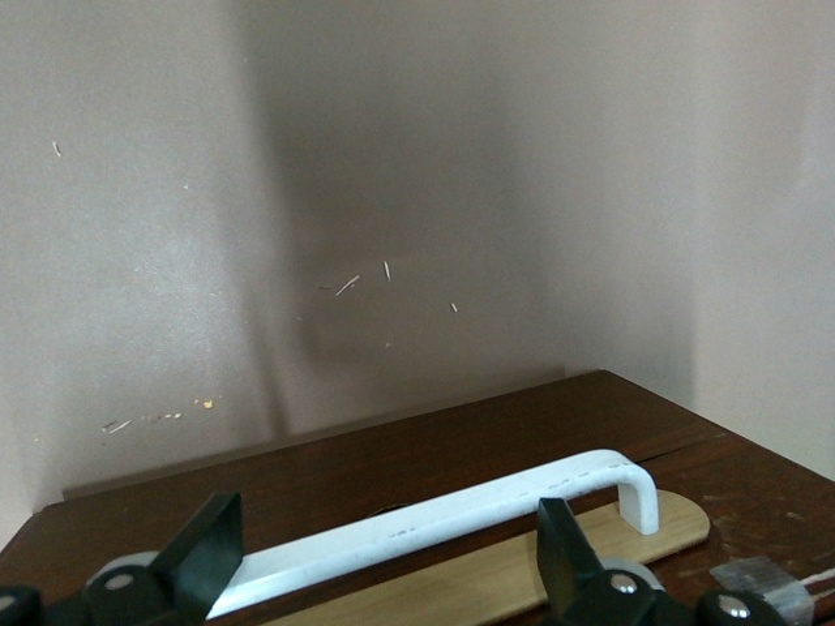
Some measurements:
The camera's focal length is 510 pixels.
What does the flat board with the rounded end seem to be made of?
It seems to be made of light-coloured wood.
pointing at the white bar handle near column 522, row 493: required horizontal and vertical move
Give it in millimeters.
Correction is 43 mm to the right and 7 mm up.
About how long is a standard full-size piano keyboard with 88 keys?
A standard 88-key piano keyboard is about 1.2 metres long.
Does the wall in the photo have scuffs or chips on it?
Yes, several small marks.
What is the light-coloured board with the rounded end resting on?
It is resting on a dark brown wooden surface.
